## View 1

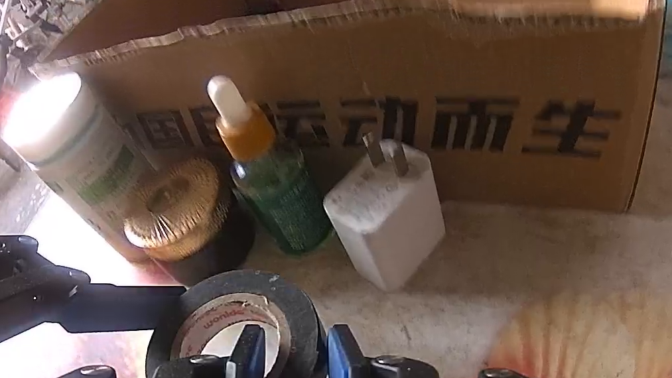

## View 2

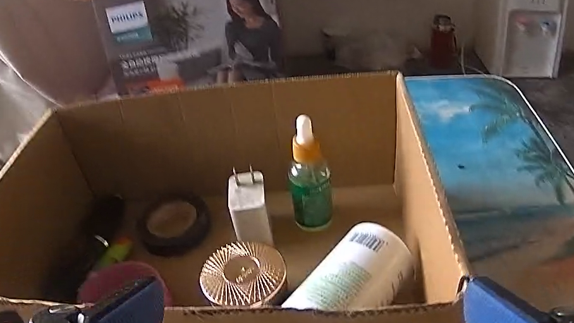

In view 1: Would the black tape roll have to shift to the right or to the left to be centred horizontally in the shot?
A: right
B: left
A: right

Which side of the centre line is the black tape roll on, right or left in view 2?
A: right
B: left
B: left

